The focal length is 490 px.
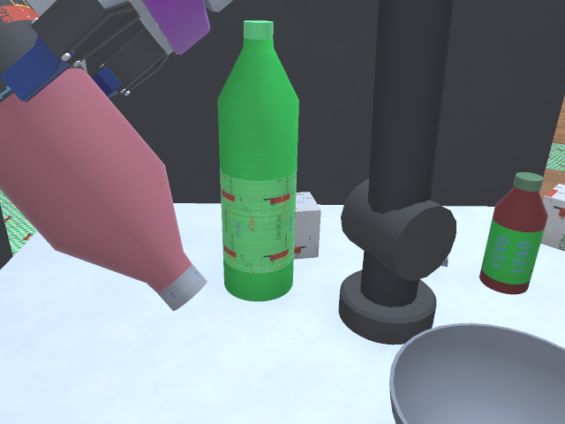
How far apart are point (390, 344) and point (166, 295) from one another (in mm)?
285

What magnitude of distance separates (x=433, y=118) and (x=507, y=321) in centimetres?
27.1

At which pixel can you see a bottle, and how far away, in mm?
(258, 170), 514 mm

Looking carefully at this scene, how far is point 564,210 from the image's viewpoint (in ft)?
2.282

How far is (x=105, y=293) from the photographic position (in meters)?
0.593

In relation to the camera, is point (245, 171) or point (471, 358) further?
point (245, 171)

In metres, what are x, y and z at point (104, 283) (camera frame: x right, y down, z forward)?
(-0.225, 0.090, 0.614)

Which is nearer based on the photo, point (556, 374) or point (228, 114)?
point (556, 374)

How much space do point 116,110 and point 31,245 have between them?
1.568 feet

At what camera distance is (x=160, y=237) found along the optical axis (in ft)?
1.002

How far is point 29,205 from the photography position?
28.3cm

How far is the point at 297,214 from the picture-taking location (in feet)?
2.122

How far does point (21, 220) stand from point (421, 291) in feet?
8.252

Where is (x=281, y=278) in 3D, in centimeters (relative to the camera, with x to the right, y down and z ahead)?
(-0.2, 8.0, 58.2)

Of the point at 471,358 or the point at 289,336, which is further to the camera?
the point at 289,336

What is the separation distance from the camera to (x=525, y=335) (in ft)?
1.387

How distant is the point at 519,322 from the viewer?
556mm

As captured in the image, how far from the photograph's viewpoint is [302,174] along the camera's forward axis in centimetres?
105.8
